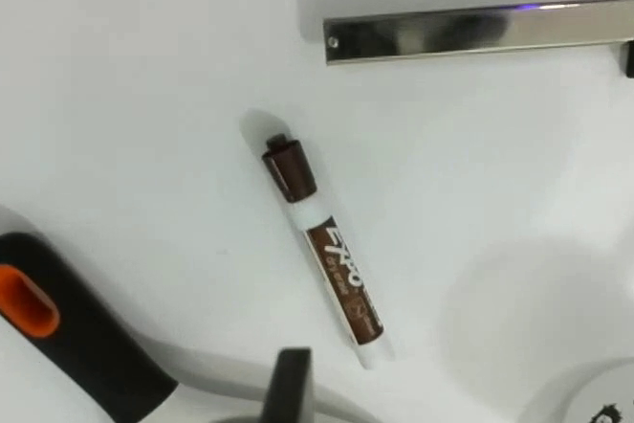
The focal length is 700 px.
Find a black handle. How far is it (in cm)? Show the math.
Pixel: (28, 284)
Edge pixels: (44, 353), (97, 300)
Apparent size = √((97 − 44)² + (353 − 300)²) = 75 px
Real size ≈ 3.3 cm
Distance = focal length × real size ÷ apparent size = 700 × 3.3 ÷ 75 = 30.8 cm
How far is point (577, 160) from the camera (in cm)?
32.9
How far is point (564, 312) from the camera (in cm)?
36.2
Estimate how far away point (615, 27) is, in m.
0.295
